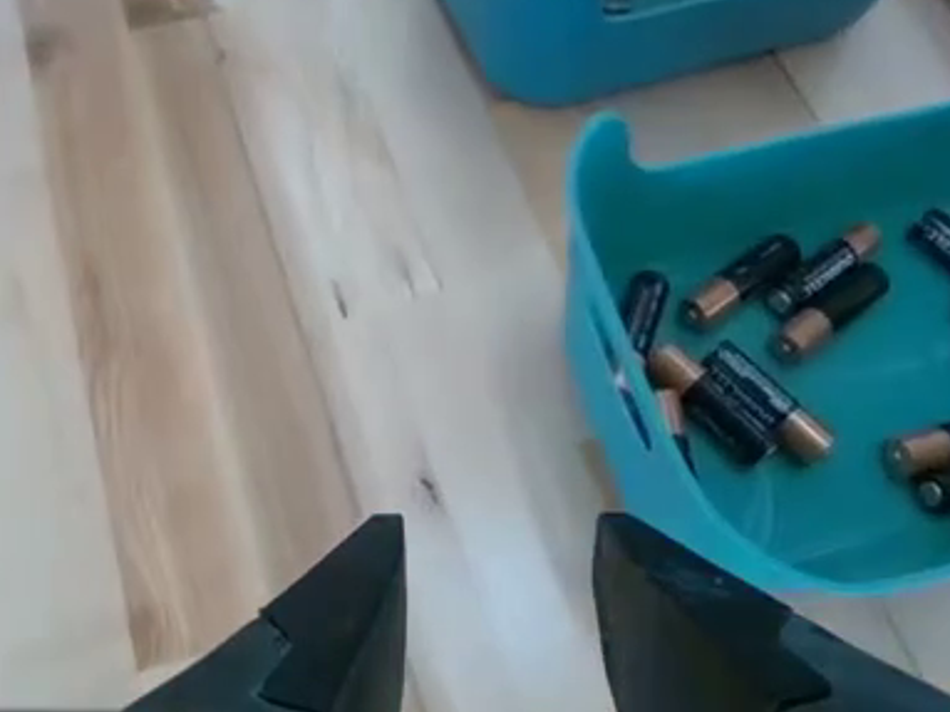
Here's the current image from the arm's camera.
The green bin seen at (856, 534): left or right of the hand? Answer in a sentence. The side of the gripper that the green bin seen at (856, 534) is on is the right.
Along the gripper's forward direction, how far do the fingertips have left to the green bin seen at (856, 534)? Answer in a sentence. Only counting the approach direction, the green bin seen at (856, 534) is forward of the fingertip plane by 132 mm.
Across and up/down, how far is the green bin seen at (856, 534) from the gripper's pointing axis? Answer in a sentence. The alignment correction needed for the green bin seen at (856, 534) in gripper coordinates is 129 mm right and 69 mm down.
